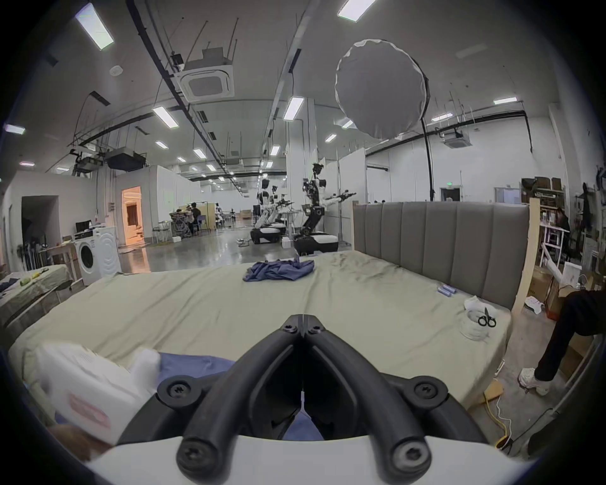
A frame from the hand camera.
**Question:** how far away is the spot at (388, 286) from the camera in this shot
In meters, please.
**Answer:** 0.680m

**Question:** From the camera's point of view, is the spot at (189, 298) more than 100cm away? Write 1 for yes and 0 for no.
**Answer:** 0

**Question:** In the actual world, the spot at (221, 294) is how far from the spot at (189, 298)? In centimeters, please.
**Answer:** 14.0cm

